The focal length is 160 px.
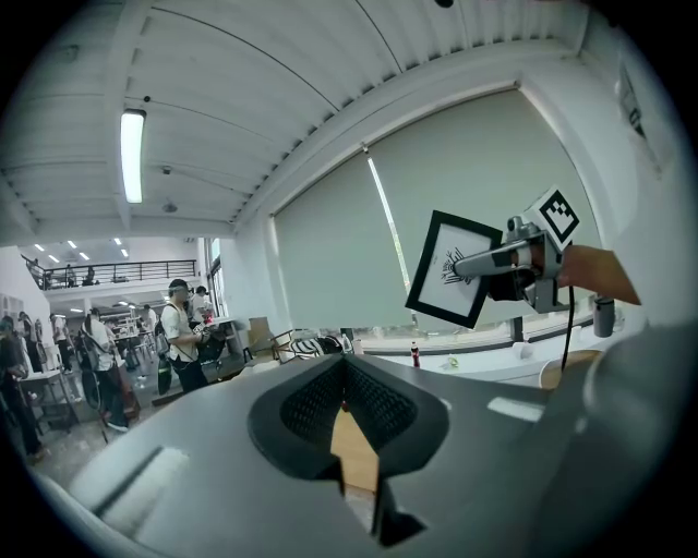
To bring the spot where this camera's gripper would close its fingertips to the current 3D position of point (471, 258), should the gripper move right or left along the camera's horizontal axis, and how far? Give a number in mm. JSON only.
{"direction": "right", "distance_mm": 157}

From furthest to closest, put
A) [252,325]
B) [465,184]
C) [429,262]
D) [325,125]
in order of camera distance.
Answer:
1. [252,325]
2. [325,125]
3. [465,184]
4. [429,262]

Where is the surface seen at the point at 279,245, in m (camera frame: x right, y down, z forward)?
(-1.038, -0.488, 2.405)

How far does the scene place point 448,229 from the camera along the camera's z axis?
20.8cm

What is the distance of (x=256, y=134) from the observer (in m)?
1.262

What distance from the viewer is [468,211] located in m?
1.085

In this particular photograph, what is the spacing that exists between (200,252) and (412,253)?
303.21 inches

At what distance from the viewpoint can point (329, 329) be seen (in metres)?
1.963

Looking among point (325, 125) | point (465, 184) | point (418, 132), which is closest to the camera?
point (465, 184)

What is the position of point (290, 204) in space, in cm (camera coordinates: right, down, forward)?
(-82.1, -106.4, 220.7)

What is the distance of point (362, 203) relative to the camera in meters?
1.583

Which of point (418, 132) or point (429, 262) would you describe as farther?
point (418, 132)

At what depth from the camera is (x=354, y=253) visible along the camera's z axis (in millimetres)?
1678

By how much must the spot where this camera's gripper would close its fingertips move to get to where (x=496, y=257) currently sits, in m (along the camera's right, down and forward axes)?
(0.183, -0.078, 0.057)

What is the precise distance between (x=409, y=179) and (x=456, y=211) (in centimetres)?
51.2

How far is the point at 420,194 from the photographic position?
127.7cm

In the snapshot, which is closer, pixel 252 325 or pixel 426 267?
pixel 426 267

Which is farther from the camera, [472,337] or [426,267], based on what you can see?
[472,337]

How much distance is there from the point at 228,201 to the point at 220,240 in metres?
1.927

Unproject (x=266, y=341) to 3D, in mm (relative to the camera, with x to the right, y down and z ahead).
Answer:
(-1270, 1018, 2348)

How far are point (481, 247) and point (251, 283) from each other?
3.084 m

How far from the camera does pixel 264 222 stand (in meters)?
2.369

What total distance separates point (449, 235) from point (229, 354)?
4.100 m

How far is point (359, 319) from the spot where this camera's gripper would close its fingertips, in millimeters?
1654

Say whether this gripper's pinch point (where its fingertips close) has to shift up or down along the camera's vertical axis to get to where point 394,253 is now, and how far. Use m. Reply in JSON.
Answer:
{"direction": "up", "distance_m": 0.272}

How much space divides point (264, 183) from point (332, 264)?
1.605 meters

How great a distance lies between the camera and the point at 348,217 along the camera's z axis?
1.691 meters
